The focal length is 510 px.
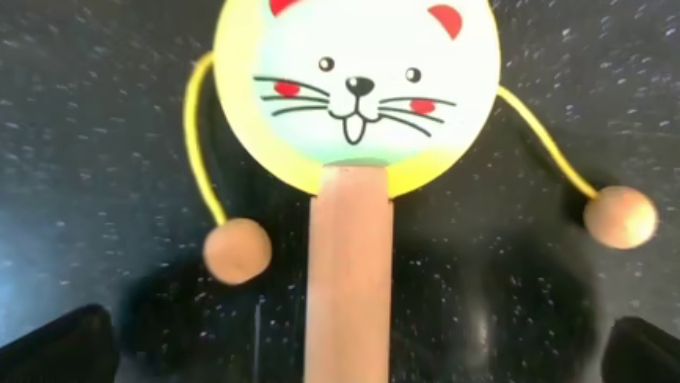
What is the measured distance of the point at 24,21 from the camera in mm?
106

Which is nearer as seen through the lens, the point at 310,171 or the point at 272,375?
the point at 310,171

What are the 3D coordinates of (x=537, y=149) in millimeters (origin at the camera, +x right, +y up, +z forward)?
(42, 9, 105)

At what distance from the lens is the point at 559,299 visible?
0.359 feet

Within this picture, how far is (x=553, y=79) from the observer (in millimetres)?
104

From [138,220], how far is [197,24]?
0.043m

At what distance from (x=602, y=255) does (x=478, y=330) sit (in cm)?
3.1

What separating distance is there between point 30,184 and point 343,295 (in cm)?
7.1

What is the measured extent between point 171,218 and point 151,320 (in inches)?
0.89

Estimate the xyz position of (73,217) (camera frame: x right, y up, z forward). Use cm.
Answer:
(-5.6, -0.5, 11.0)

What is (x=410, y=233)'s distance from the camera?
4.26 inches

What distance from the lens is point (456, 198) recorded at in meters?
0.107

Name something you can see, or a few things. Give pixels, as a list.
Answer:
- rattle (355,63)

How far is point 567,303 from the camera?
110 millimetres

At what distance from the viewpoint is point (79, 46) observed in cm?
10.6

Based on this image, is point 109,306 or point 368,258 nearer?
point 368,258

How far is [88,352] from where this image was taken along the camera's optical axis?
0.301ft
